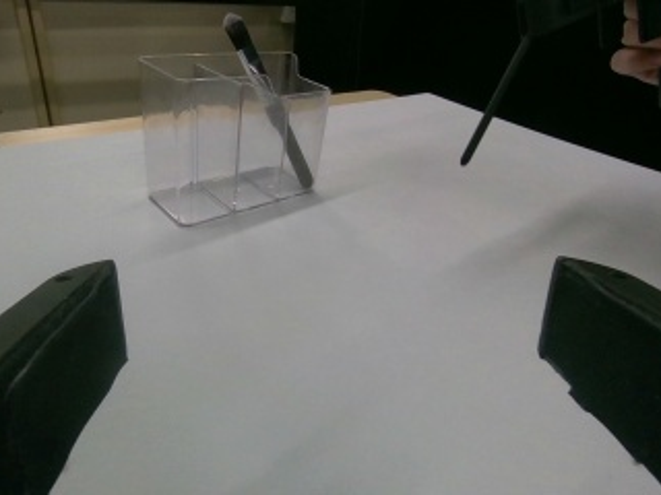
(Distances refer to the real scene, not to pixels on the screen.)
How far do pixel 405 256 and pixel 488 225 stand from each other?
10.0 cm

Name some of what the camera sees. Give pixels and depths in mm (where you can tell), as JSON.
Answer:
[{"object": "clear plastic organizer", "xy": [232, 133]}, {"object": "dark makeup brush", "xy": [267, 93], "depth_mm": 294}]

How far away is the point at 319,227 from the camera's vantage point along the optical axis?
33.1cm

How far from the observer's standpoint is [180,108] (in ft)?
0.851

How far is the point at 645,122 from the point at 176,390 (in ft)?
3.471

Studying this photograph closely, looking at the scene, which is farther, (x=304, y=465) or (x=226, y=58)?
(x=226, y=58)

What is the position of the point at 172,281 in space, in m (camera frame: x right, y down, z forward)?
(-0.092, 0.020, 0.254)

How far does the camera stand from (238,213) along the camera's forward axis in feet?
1.080

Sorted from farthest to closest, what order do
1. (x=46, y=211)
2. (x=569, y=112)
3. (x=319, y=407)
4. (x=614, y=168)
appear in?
(x=569, y=112) > (x=614, y=168) > (x=46, y=211) > (x=319, y=407)

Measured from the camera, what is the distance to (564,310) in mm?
81

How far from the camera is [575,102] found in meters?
1.034

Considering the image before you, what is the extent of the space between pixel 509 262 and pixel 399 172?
5.99 inches

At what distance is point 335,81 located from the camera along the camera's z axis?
157.8 centimetres

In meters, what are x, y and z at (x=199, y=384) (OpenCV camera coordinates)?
(-0.060, 0.062, 0.199)

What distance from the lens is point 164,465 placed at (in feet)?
0.543

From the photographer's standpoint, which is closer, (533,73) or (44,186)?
(44,186)

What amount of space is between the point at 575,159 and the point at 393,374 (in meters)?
0.449

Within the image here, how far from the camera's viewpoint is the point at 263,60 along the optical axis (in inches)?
13.64
